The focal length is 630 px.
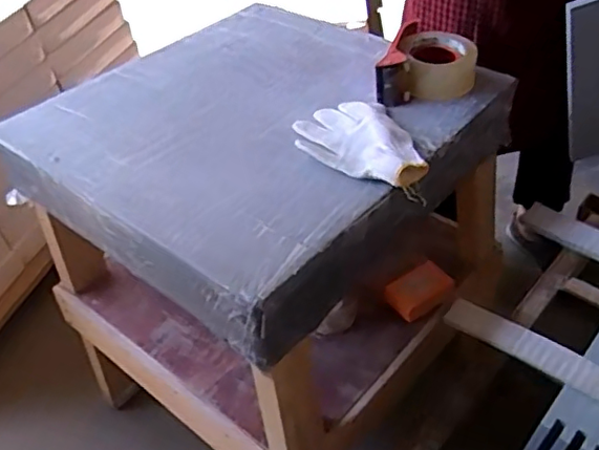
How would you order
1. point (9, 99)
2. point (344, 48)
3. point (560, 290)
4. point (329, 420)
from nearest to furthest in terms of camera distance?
1. point (329, 420)
2. point (344, 48)
3. point (560, 290)
4. point (9, 99)

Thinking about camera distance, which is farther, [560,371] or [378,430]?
[378,430]

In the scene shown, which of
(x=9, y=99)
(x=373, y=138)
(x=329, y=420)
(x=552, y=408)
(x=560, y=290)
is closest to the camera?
(x=552, y=408)

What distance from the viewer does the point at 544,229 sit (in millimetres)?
791

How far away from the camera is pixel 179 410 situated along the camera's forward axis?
0.910 m

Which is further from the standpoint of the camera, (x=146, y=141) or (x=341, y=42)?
(x=341, y=42)

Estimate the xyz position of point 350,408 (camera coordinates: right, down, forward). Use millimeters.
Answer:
(68, 240, 833)

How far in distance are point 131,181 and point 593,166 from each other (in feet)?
4.654

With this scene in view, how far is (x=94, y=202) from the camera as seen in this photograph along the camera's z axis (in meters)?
0.725

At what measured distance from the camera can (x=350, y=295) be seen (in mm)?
926

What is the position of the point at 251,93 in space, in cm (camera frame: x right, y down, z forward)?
(-6.7, -18.4, 88.4)

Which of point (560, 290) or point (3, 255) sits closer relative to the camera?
point (560, 290)

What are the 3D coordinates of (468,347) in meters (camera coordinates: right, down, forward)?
(0.291, 0.211, 1.070)

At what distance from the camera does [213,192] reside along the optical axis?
699 millimetres

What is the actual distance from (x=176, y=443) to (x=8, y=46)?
89.5cm

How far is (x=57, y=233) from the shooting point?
1.015 metres

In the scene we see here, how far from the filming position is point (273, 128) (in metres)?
0.782

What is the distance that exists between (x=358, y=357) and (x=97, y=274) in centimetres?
43.3

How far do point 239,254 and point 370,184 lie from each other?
166mm

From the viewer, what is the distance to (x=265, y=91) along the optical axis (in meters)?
0.879

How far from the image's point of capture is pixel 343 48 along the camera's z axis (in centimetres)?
92.6

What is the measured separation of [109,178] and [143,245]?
11.2 centimetres

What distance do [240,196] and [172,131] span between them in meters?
0.185
